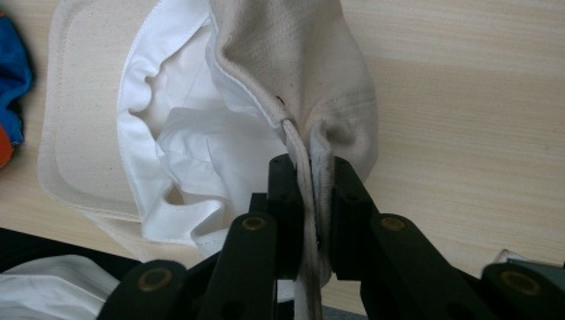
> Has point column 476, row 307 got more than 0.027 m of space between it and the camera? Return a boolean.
true
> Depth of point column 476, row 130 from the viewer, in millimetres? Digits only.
193
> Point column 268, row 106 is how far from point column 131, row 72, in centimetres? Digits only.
18
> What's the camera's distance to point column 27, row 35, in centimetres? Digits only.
25
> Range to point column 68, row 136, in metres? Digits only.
0.25
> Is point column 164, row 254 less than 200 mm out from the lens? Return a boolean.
false
